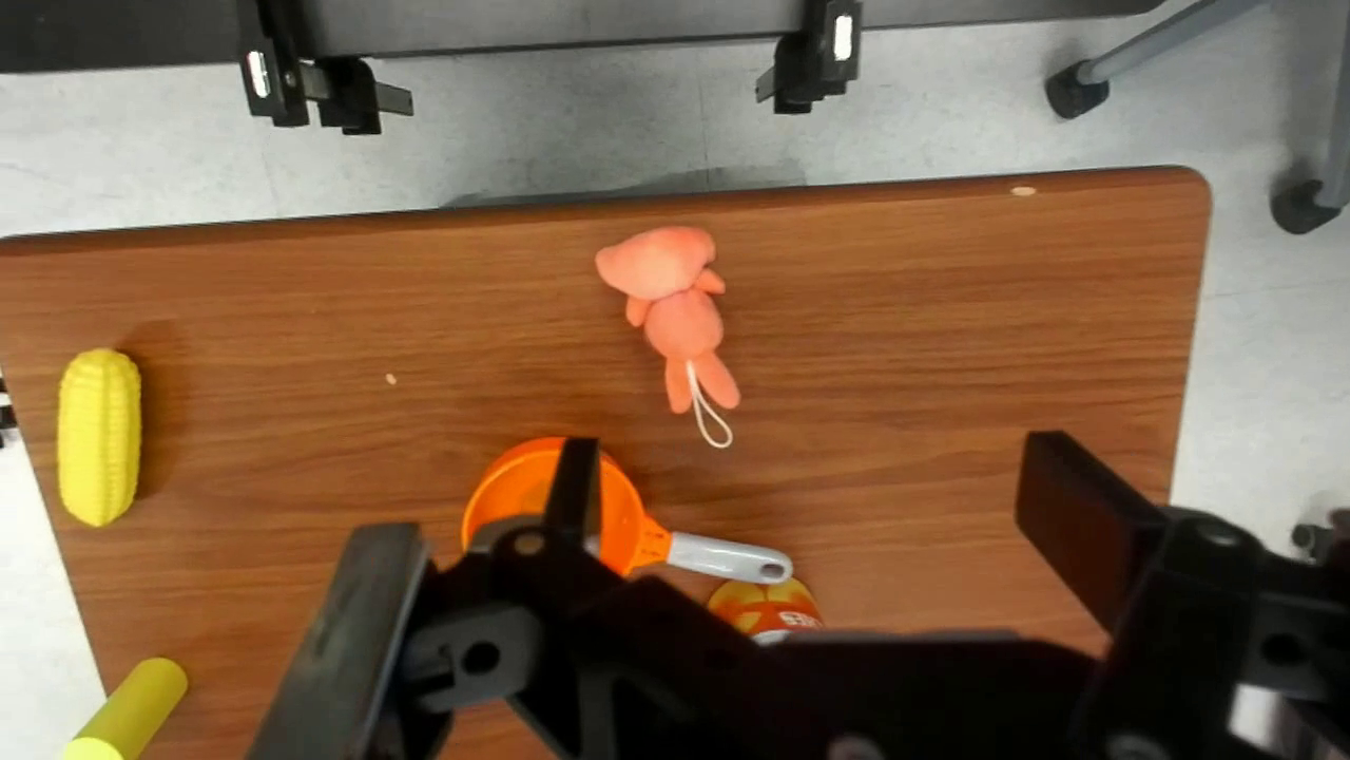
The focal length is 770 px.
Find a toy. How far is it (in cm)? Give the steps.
Position in the image: (654, 267)
Endpoints: (644, 233), (731, 407)
Span in the image = √((731 − 644)² + (407 − 233)²) = 195 px
True span ≈ 8.7 cm
Distance from the camera = focal length × true span / span in the image = 770 × 8.7 / 195 = 34.4 cm
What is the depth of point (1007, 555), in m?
0.43
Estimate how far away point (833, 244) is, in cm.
37.2
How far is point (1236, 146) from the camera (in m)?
1.08
